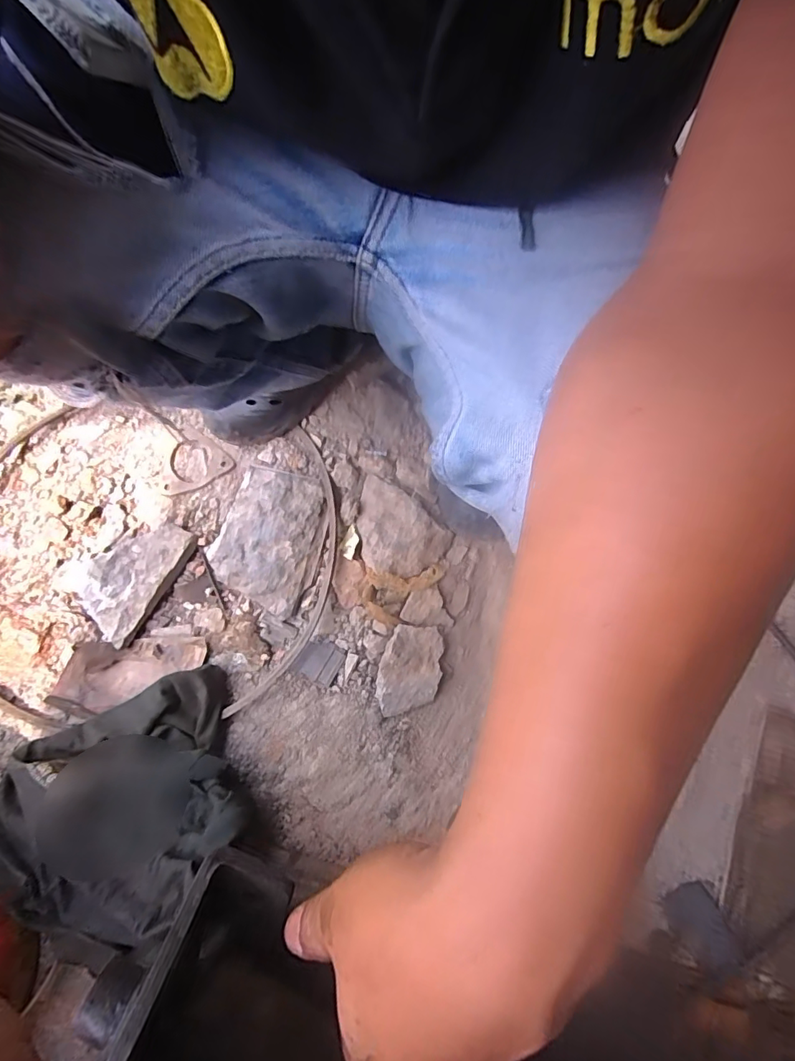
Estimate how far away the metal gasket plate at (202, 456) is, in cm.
63.5
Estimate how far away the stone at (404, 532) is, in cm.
58.5
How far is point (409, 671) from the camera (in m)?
0.538
